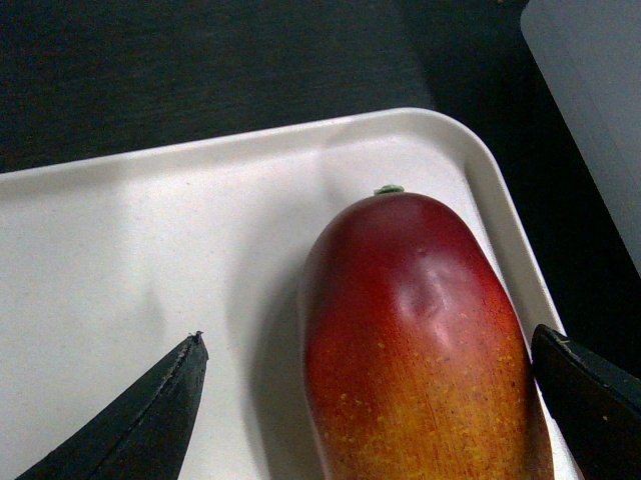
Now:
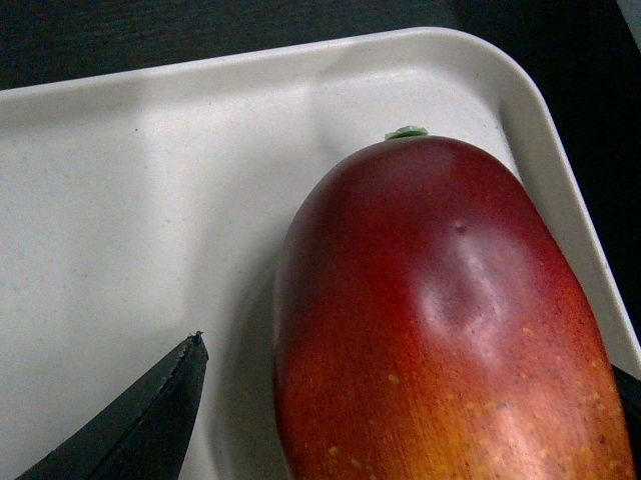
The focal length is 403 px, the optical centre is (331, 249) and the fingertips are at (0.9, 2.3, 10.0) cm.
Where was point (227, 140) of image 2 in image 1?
[257, 192]
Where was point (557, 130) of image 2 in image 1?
[506, 185]
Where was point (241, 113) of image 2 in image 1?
[268, 171]
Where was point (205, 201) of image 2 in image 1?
[240, 238]
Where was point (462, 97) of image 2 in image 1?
[436, 158]
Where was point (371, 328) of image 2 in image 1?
[366, 315]
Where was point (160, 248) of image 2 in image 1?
[206, 272]
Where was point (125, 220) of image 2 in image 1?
[179, 252]
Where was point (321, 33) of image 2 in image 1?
[327, 111]
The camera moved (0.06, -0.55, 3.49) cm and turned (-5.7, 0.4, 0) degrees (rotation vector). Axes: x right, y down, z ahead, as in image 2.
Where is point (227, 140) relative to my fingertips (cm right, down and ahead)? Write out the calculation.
Same point in image 1: (257, 192)
Lens distortion: small
Corrected for the turn = (257, 192) rotated by (5.7, -0.4, 0) degrees = (253, 150)
Parallax in x = 253 − 227 = 26 px
Pixels from centre = 253 − 331 = -78 px
Depth = (focal length × move right − pixels from centre × move ahead) ÷ parallax = (403 × 0.06 − (-78) × 3.49) ÷ 26 = (24.18 − (-272.22)) ÷ 26 = 296.4 ÷ 26 = 11.4 cm
Right of the camera = (x − centre x) × depth ÷ focal length = (227 − 331) × 11.4 ÷ 403 = -2.9 cm
Down from the camera = (y − centre y) × depth ÷ focal length = (140 − 249) × 11.4 ÷ 403 = -3.1 cm
From the fingertips = (right, down, depth) − fingertips = (-2.9, -3.1, 11.4) − (0.9, 2.3, 10.0) = (-3.8, -5.4, 1.4) cm
Would the fingertips close on that exact spot? no
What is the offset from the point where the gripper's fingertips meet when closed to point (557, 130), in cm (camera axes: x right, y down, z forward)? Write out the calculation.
Same point in image 1: (506, 185)
Lens distortion: small
Corrected for the turn = (506, 185) rotated by (5.7, -0.4, 0) degrees = (506, 143)
Parallax in x = 506 − 557 = -51 px
Pixels from centre = 506 − 331 = 175 px
Depth = (focal length × move right − pixels from centre × move ahead) ÷ parallax = (403 × 0.06 − 175 × 3.49) ÷ (-51) = (24.18 − 610.75) ÷ (-51) = -586.57 ÷ (-51) = 11.5 cm
Right of the camera = (x − centre x) × depth ÷ focal length = (557 − 331) × 11.5 ÷ 403 = 6.4 cm
Down from the camera = (y − centre y) × depth ÷ focal length = (130 − 249) × 11.5 ÷ 403 = -3.4 cm
From the fingertips = (right, down, depth) − fingertips = (6.4, -3.4, 11.5) − (0.9, 2.3, 10.0) = (5.5, -5.7, 1.5) cm
Would the fingertips close on that exact spot? no
